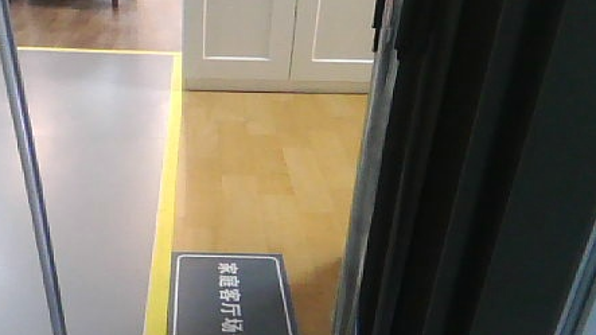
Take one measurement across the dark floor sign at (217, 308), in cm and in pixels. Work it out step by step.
True size ≈ 29.6 cm
Endpoints: (170, 307), (292, 310)
Size in pixels = √((292 − 170)² + (310 − 307)²) = 122 px
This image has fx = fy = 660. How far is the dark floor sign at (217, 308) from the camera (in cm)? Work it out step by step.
Depth = focal length × true size ÷ size in pixels = 660 × 29.6 ÷ 122 = 160.1 cm
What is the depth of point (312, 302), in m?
1.634
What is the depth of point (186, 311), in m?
1.594
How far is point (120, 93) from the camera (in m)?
2.890
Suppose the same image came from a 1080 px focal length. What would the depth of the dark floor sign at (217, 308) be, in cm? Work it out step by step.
Depth = focal length × true size ÷ size in pixels = 1080 × 29.6 ÷ 122 = 262.0 cm
